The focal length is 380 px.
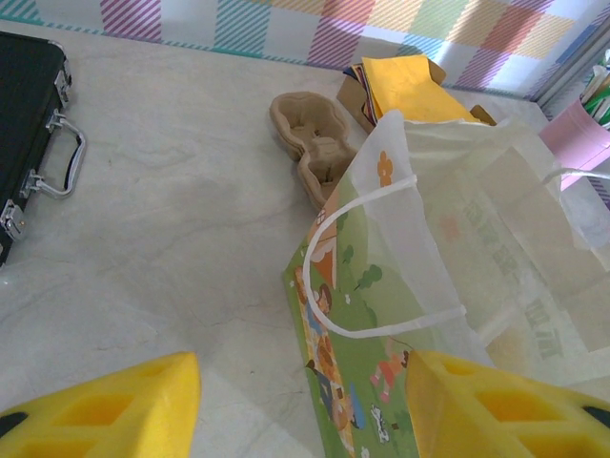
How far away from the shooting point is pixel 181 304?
399 mm

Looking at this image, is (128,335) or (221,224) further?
(221,224)

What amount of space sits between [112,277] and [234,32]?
1.552ft

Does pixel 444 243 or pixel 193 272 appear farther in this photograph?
pixel 193 272

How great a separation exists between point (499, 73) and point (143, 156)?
78.2 centimetres

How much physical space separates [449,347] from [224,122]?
0.47m

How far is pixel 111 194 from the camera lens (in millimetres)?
443

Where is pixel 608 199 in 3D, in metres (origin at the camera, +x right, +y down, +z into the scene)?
(0.649, -0.064, 0.777)

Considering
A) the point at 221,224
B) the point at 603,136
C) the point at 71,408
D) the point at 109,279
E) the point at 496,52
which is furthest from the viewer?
the point at 496,52

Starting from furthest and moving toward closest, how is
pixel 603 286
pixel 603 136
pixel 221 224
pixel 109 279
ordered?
pixel 603 136, pixel 221 224, pixel 109 279, pixel 603 286

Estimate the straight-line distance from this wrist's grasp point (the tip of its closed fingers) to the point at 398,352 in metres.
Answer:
0.17

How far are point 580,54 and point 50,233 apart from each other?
104.3cm

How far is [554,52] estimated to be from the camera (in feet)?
2.65

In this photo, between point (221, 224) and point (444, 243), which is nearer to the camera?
point (444, 243)

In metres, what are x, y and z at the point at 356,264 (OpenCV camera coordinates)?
(0.043, 0.026, 0.282)

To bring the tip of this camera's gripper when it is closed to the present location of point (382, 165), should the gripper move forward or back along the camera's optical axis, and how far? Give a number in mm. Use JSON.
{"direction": "forward", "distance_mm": 147}

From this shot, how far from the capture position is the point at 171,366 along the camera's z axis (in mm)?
80

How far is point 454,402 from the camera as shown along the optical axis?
2.62 inches

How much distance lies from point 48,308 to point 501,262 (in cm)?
41.7

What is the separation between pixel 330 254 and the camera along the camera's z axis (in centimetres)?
32.7

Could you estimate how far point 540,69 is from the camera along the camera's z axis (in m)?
0.84

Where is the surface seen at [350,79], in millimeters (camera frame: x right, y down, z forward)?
(85, -251, 622)

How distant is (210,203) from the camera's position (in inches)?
18.69

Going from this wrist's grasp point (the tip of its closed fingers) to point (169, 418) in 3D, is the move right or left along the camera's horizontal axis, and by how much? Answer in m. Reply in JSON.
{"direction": "left", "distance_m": 0.027}

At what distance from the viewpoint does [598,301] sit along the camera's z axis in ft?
0.78

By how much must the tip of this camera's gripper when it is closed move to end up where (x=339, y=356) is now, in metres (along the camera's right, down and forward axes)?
(0.035, 0.075, 0.236)

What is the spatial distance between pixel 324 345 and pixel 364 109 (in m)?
0.41
